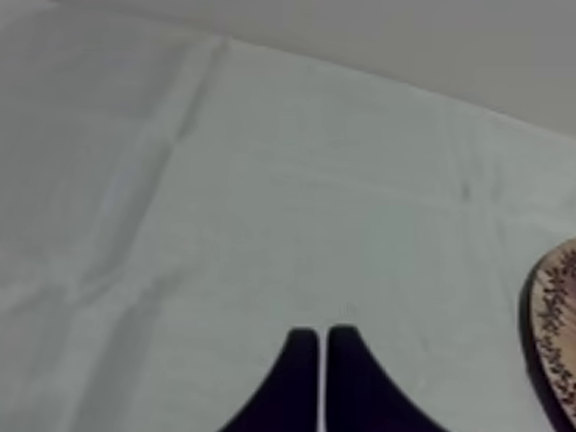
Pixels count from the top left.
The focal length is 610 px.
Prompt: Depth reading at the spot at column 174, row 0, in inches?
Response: That's 25.2 inches.

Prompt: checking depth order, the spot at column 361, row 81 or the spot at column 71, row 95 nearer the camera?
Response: The spot at column 71, row 95, it seems.

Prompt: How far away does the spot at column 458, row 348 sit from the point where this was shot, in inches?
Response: 15.3 inches from the camera.

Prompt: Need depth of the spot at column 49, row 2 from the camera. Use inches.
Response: Maybe 24.9 inches.

